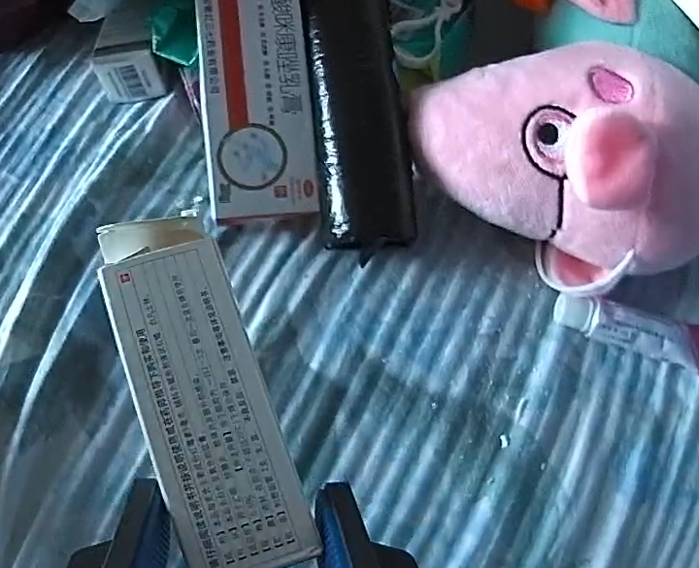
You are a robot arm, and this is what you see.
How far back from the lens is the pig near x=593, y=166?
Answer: Around 17.7 cm.
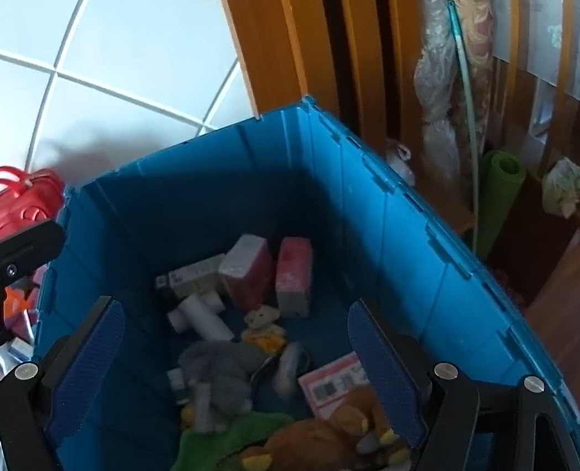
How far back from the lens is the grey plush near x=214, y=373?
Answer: Around 45.9 cm.
